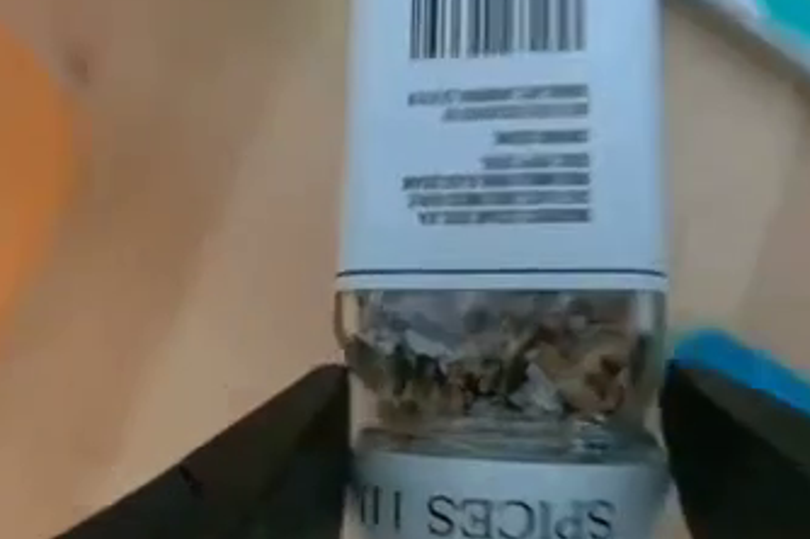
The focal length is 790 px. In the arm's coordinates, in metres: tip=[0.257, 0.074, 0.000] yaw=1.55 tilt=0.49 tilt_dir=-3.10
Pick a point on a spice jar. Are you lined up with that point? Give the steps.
Spice jar: pixel (500, 171)
Spot straight below the gripper: (500, 387)
Offset right in the image ≈ -0.001 m
Offset up in the image ≈ 0.026 m
Image right, in the arm's axes = (cos(yaw), sin(yaw)) = (cos(1.55), sin(1.55)) = (0.021, 1.000)
Image up, in the arm's axes = (-sin(yaw), cos(yaw)) = (-1.000, 0.021)
Move = offset right × image right + offset up × image up = -0.001 × (0.021, 1.000) + 0.026 × (-1.000, 0.021) = (-0.026, 0.000) m
Goal = tip + move = (0.257, 0.074) + (-0.026, 0.000) = (0.231, 0.074) m
Length of the move = √((-0.026)² + 0.000²) = 0.026 m
Lined up (within 0.02 m)? 0.026 ≥ 0.02, so no
